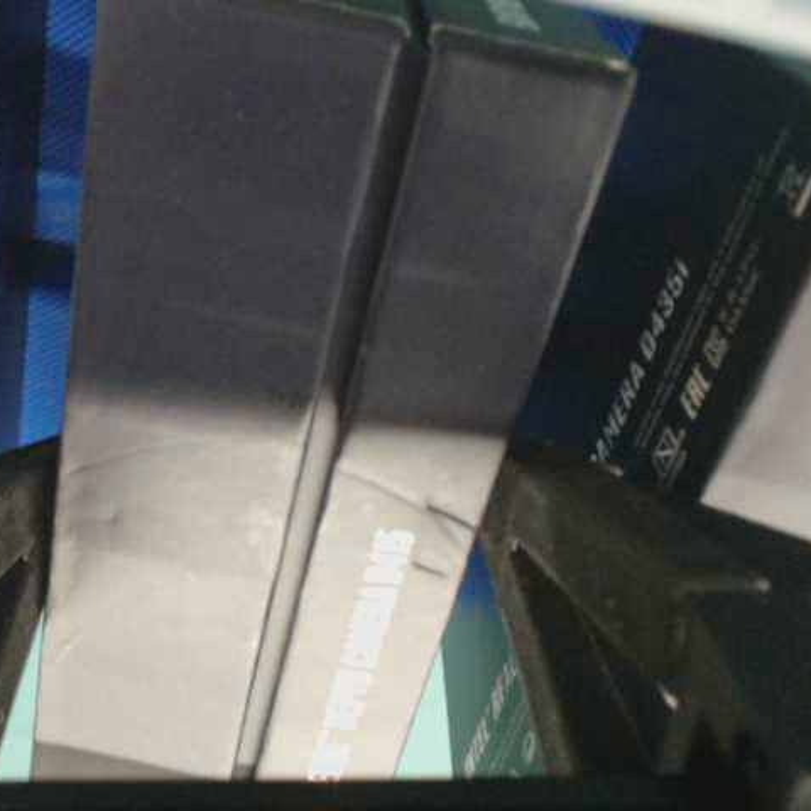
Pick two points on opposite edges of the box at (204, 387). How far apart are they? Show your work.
Real size ≈ 3.2 cm
Edge pixels: (70, 376), (338, 399)
Apparent size = sqrt((338 - 70)^2 + (399 - 376)^2) = 269 px
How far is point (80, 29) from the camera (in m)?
0.196
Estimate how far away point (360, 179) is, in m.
0.114
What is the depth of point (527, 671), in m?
0.136
